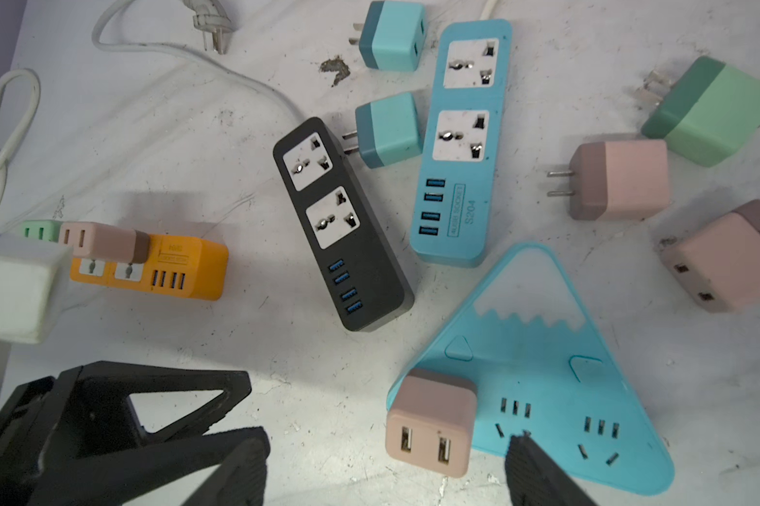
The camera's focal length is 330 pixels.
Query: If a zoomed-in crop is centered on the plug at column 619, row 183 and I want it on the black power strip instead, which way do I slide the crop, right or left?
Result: Left.
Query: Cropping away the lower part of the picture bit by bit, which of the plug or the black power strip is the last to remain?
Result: The plug.
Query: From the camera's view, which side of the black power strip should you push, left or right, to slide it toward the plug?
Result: Left.
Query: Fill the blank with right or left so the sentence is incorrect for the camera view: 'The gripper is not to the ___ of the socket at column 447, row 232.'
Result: Left.
